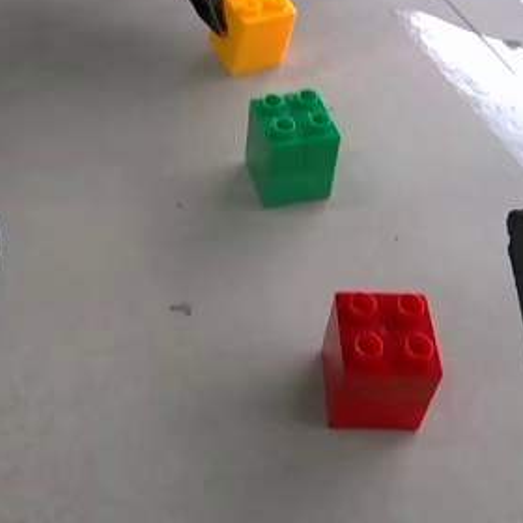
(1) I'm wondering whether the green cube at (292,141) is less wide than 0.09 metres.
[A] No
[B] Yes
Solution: B
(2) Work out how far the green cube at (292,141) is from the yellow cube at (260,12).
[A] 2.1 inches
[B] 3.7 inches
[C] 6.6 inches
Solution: B
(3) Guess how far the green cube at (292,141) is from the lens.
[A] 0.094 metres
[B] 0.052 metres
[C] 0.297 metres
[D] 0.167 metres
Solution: C
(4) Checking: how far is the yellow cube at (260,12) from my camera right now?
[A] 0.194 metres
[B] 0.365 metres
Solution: B
